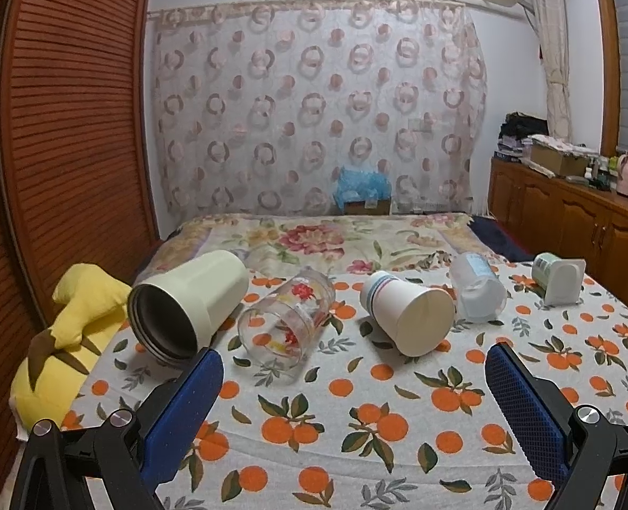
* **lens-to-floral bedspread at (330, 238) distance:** 4.3 feet.
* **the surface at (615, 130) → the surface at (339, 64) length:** 6.0 feet.
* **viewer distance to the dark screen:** No dark screen visible.
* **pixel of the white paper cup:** (407, 312)
